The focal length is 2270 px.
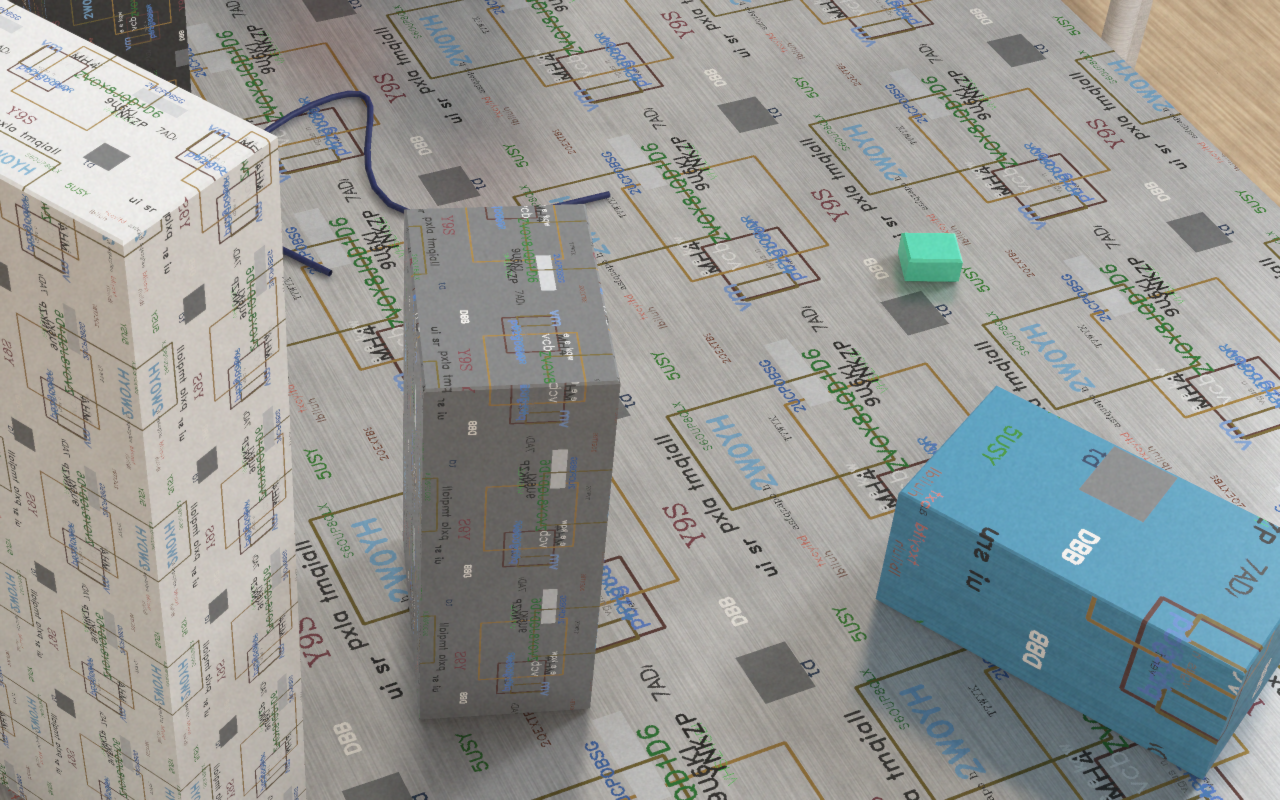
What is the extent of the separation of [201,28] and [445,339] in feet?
1.484

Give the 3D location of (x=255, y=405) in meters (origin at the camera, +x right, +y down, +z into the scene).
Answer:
(-0.108, 0.002, 0.638)

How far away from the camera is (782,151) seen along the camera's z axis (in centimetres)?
107.5

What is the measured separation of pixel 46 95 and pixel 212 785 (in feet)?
0.781

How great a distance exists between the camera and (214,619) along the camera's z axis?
67.2cm

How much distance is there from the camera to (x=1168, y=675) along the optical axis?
800 mm

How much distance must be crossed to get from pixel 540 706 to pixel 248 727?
0.130m

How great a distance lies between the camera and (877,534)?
89.7cm

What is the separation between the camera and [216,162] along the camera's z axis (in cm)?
57.7

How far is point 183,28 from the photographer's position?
0.908 metres

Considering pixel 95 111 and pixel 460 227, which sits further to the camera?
pixel 460 227

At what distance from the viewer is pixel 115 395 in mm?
593

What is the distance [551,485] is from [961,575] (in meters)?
0.180

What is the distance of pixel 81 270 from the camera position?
22.41 inches

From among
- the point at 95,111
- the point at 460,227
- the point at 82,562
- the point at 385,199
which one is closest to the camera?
the point at 95,111

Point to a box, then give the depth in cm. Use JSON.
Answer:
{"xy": [505, 456], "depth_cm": 72.7}

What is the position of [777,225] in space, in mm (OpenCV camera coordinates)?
(63, -79, 1034)

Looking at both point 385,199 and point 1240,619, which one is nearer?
point 1240,619
